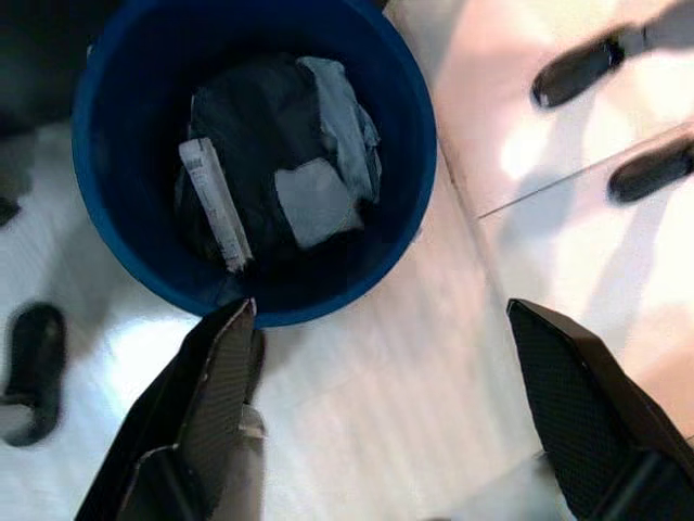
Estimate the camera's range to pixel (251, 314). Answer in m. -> 0.110 m
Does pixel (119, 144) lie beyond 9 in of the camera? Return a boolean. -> True
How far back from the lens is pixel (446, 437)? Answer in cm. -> 66.9 cm
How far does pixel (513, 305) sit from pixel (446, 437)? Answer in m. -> 0.625 m
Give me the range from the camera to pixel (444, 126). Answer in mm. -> 684 mm
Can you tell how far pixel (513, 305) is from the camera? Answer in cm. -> 11.4 cm
